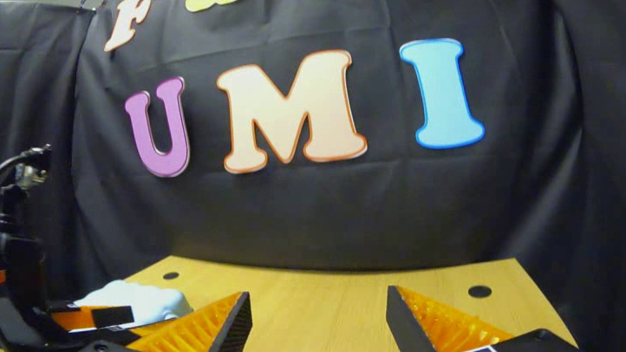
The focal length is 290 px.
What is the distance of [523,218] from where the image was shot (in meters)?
0.618

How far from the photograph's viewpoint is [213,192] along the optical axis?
754mm

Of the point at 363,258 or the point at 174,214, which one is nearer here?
the point at 363,258

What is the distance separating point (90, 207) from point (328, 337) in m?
1.079

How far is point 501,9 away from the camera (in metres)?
0.524

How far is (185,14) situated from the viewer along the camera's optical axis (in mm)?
726

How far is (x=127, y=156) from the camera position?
803 millimetres

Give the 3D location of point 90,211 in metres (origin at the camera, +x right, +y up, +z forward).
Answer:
(-0.947, -0.168, 0.890)

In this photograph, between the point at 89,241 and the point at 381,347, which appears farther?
the point at 89,241

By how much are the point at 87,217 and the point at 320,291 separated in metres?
1.047

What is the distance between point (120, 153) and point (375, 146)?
33.46 inches

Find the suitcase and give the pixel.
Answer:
(146, 298)

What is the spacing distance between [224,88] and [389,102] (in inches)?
17.44

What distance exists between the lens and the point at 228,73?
0.703 m

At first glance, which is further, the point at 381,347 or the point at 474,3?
the point at 474,3

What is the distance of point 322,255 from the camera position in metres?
0.736

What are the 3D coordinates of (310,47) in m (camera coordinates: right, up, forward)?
(-0.007, 0.387, 0.663)

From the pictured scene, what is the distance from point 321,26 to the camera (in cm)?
65.5
